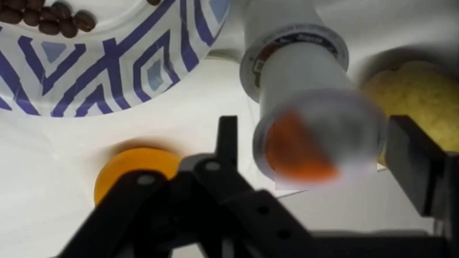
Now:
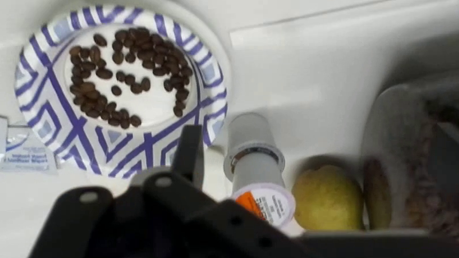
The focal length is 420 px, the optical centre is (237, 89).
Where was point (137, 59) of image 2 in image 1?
out of view
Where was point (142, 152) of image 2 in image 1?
[104, 72]
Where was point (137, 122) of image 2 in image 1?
[88, 24]
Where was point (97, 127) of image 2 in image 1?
[21, 39]
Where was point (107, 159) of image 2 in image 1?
[44, 89]
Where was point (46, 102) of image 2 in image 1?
out of view
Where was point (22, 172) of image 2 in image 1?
out of view
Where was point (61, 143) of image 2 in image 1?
out of view
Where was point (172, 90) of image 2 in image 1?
out of view
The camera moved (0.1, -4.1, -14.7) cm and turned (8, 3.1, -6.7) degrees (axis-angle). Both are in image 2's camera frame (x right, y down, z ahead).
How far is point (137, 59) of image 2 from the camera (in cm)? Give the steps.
In image 1: out of view, so can't triangulate
Estimated depth ≈ 32.5 cm
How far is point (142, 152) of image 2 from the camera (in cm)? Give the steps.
In image 1: (104, 72)
Lens distortion: small
Without the rotation = (104, 72) rotated by (-8, -3.1, 6.7) degrees = (78, 114)
Shift in x = 78 − 142 = -64 px
Pixels from centre = 78 − 237 = -159 px
Depth = (focal length × move right − pixels from centre × move ahead) ÷ shift = (420 × 0.1 − (-159) × (-14.7)) ÷ (-64) = (42 − 2337.3) ÷ (-64) = -2295.3 ÷ (-64) = 35.9 cm
